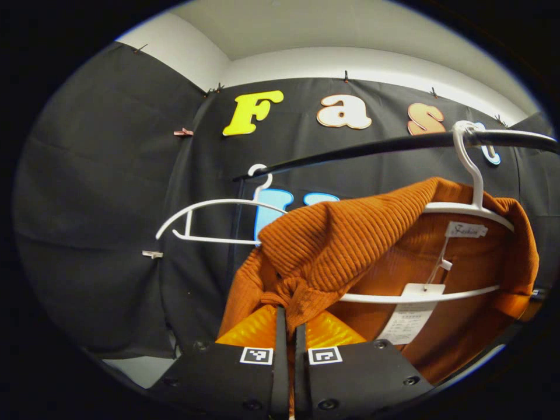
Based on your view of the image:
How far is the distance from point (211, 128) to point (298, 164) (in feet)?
2.62

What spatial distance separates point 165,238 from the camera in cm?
84.4

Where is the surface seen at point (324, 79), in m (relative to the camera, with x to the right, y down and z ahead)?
(0.210, -0.753, 0.704)

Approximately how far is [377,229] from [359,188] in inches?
22.10

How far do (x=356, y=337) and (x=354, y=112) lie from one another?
2.702 ft

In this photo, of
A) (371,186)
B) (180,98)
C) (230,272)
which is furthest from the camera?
(180,98)

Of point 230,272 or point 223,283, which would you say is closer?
point 230,272

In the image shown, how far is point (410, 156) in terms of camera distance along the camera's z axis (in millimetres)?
541

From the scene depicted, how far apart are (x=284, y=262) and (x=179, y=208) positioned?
890 millimetres

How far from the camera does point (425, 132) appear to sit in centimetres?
51.7

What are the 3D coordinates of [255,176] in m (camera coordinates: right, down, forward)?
(-0.053, -0.082, 0.393)

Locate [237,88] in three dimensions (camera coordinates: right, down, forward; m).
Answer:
(-0.262, -0.804, 0.854)

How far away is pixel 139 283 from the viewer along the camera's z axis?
2.255ft

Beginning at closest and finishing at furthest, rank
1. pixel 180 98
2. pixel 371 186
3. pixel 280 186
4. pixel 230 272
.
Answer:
1. pixel 230 272
2. pixel 371 186
3. pixel 280 186
4. pixel 180 98

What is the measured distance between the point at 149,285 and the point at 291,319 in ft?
3.42

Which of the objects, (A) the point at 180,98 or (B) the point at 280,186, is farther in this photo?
(A) the point at 180,98

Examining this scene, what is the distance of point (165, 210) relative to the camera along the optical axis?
0.85 m

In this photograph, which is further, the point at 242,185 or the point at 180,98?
the point at 180,98

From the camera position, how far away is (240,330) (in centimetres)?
8.0

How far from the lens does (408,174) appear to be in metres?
0.54

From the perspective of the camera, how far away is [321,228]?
4.21 inches

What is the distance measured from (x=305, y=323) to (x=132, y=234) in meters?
0.93

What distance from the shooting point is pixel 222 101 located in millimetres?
867
